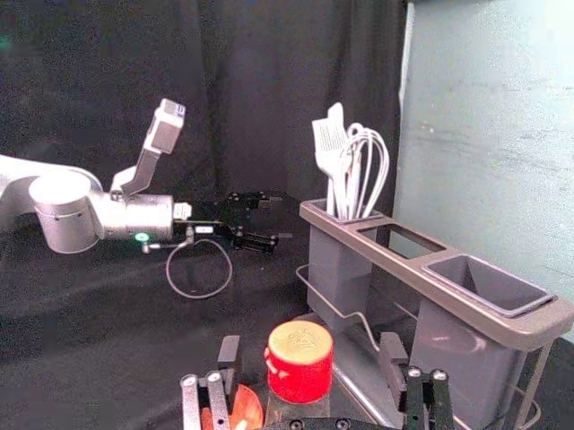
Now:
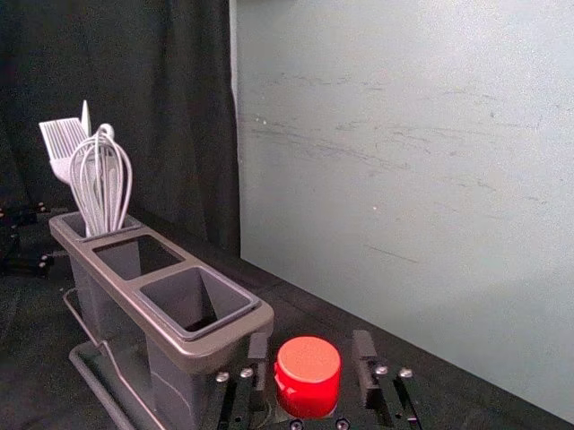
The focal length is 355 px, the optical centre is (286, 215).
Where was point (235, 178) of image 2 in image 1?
[392, 184]
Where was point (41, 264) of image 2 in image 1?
[271, 242]
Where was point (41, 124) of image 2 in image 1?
[316, 122]
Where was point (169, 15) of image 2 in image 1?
[350, 28]
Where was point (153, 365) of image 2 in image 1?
[422, 339]
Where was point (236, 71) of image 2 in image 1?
[405, 79]
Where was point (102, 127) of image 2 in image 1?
[353, 126]
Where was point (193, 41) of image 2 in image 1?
[368, 51]
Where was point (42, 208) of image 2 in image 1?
[263, 196]
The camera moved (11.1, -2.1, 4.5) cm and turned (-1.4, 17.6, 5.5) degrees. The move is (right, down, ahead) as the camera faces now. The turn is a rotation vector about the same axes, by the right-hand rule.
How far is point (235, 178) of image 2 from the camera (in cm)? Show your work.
In image 1: (392, 184)
Lens distortion: small
Without the rotation = (392, 184) rotated by (1.4, -17.6, -5.5) degrees = (277, 172)
Parallax in x = 277 - 235 = 42 px
Pixels from centre = 277 - 286 = -9 px
Depth = (focal length × move right - pixels from centre × move ahead) / parallax = (355 × 11.1 - (-9) × 4.5) / 42 = (3940.5 - (-40.5)) / 42 = 3981 / 42 = 94.8 cm
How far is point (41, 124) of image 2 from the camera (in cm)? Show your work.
In image 1: (316, 122)
Lens distortion: small
Without the rotation = (316, 122) rotated by (1.4, -17.6, -5.5) degrees = (196, 113)
Parallax in x = 196 - 41 = 155 px
Pixels from centre = 196 - 286 = -90 px
Depth = (focal length × move right - pixels from centre × move ahead) / parallax = (355 × 11.1 - (-90) × 4.5) / 155 = (3940.5 - (-405)) / 155 = 4345.5 / 155 = 28.0 cm
